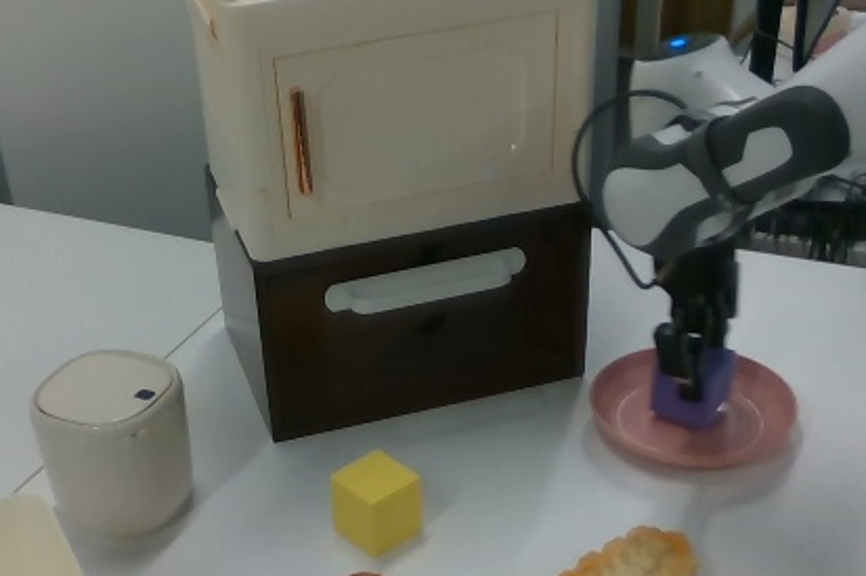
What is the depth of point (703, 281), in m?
1.167
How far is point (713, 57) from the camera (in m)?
1.054
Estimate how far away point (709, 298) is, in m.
1.214
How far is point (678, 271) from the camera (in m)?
1.169
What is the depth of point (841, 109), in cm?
83.0
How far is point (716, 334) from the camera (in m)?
1.266
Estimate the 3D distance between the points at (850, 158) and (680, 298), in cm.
34.9
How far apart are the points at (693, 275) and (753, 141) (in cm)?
29.4
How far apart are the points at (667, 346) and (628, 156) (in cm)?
24.6
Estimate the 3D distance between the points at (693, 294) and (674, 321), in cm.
3.1
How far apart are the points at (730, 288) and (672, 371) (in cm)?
11.4
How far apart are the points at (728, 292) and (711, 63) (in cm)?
28.5
